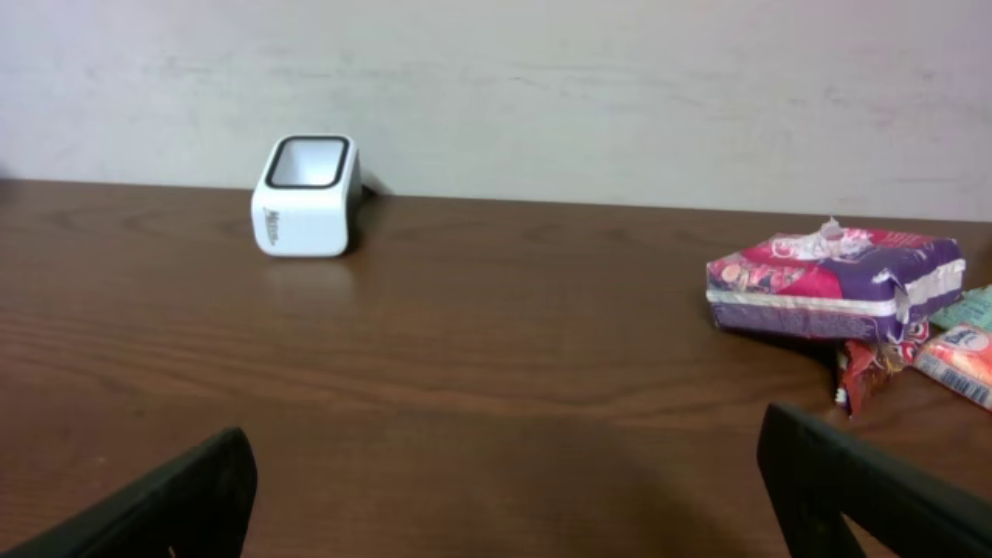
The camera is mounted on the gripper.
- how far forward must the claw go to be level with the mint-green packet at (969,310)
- ~0.250 meters.
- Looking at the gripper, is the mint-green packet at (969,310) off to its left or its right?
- Right.
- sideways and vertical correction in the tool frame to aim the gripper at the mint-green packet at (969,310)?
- Right 0.346 meters; down 0.102 meters.
